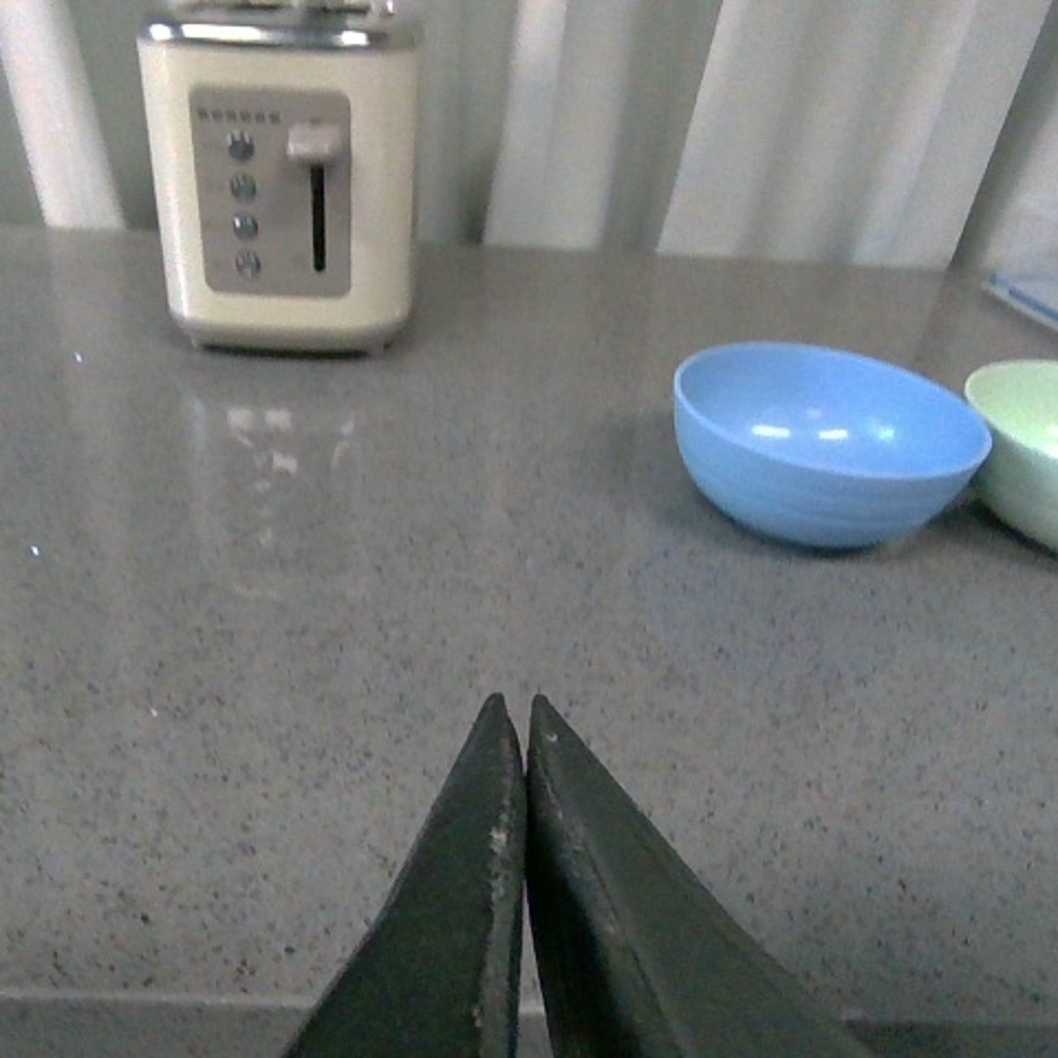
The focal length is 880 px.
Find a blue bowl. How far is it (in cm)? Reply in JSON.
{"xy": [823, 446], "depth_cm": 43.6}
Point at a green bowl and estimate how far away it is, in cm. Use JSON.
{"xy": [1052, 479], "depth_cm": 36.5}
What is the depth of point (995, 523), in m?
0.416
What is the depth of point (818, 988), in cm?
22.4
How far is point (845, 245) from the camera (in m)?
0.792
